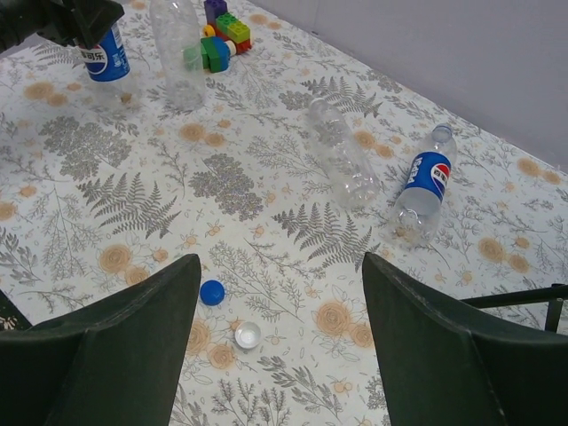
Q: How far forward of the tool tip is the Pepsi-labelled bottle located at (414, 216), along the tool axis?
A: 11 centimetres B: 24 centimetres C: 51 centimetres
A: B: 24 centimetres
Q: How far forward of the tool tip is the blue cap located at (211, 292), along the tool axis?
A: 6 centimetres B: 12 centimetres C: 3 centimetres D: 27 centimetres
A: B: 12 centimetres
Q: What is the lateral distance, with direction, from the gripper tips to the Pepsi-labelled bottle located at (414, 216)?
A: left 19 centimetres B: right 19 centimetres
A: B: right 19 centimetres
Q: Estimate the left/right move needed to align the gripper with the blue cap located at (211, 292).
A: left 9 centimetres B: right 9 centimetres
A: A: left 9 centimetres
